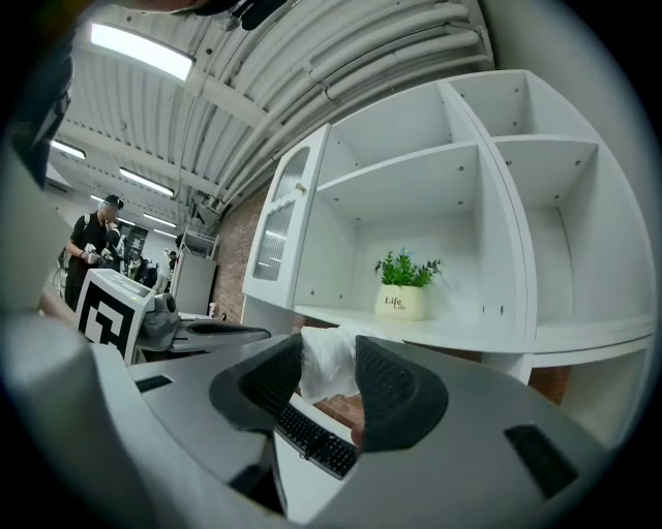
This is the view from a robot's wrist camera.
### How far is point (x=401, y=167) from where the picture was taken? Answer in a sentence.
It's 0.283 meters away.

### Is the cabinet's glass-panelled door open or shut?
The cabinet's glass-panelled door is open.

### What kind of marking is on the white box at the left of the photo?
A black and white square marker

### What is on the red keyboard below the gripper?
The keyboard is black, not red

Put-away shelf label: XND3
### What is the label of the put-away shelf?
XND3

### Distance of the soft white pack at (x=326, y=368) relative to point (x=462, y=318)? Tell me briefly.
About 0.401 meters apart.

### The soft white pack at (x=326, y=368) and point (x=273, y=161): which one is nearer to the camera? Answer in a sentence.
That would be the soft white pack at (x=326, y=368).

